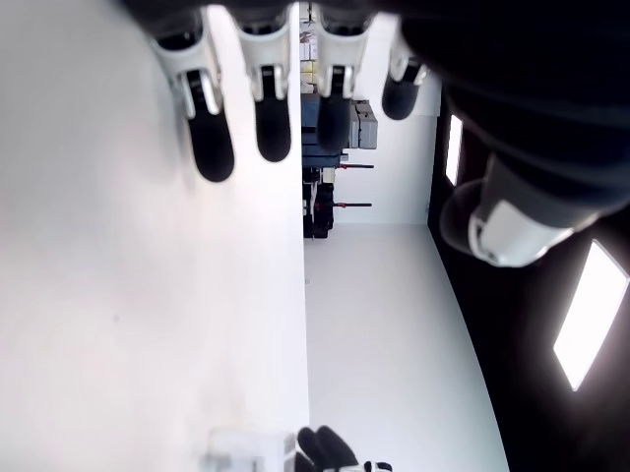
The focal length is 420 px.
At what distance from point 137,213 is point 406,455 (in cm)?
268.4

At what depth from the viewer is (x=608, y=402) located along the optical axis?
5.211 feet

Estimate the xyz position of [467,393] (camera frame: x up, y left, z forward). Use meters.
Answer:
(-1.159, -1.145, 2.723)

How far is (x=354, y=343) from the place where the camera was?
3211mm

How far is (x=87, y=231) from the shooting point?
65 millimetres

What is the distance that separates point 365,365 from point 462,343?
87.8 centimetres

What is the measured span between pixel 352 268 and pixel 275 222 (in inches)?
150.65

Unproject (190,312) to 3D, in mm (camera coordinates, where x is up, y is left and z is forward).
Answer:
(-24, 39, 125)

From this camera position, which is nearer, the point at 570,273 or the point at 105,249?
the point at 105,249

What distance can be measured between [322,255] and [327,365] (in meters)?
1.53

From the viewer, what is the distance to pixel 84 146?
0.202 feet

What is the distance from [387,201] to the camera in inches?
188.59

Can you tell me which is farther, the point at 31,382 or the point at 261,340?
the point at 261,340

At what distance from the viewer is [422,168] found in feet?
14.78

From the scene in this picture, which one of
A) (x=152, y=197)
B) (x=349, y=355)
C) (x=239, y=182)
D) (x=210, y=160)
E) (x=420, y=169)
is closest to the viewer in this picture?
(x=152, y=197)

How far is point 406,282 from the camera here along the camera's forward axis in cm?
395.2

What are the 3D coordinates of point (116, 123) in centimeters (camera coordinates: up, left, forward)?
(2.3, 3.9, 7.2)

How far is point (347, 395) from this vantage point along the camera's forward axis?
9.009ft

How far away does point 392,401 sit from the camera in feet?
8.82

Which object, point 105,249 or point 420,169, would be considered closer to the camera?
point 105,249

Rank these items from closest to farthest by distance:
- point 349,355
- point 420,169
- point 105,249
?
point 105,249 → point 349,355 → point 420,169

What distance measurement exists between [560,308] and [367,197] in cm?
291.3

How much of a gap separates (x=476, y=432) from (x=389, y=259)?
225.5cm
